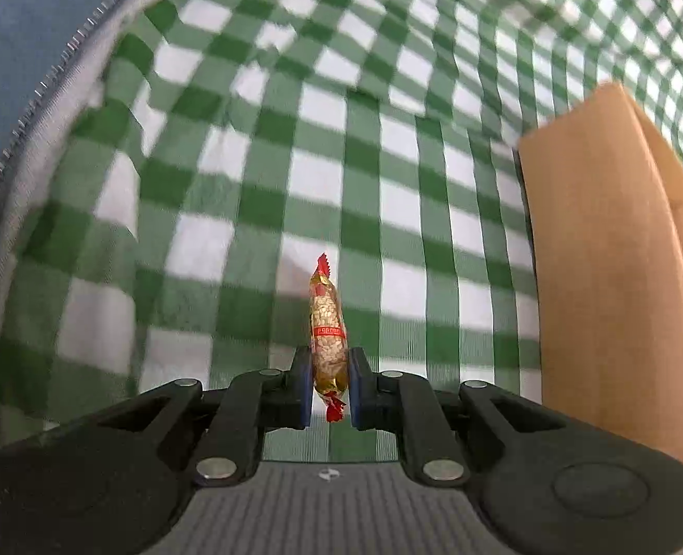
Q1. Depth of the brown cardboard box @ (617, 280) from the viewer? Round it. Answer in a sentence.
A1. The brown cardboard box @ (617, 280) is at a depth of 9 in.

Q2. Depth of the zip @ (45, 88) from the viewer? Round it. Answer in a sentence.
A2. The zip @ (45, 88) is at a depth of 5 in.

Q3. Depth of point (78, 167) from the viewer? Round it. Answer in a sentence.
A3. Point (78, 167) is at a depth of 5 in.

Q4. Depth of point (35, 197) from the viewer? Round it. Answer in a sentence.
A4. Point (35, 197) is at a depth of 5 in.

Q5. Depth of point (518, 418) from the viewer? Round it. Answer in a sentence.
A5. Point (518, 418) is at a depth of 3 in.

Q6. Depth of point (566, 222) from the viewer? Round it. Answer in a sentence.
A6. Point (566, 222) is at a depth of 11 in.

